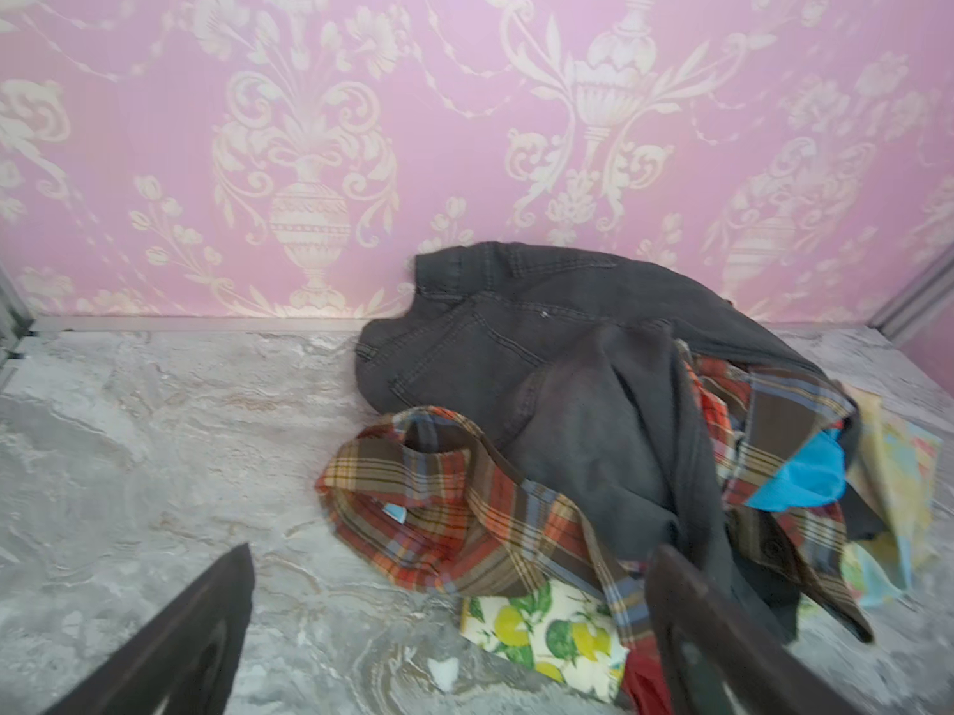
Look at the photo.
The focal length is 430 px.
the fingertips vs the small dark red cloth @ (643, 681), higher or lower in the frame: higher
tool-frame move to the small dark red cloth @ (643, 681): right: 126 millimetres, then down: 227 millimetres, then forward: 88 millimetres
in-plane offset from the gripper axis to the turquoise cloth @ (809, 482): right: 267 millimetres, then down: 150 millimetres
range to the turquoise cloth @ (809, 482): 315 millimetres
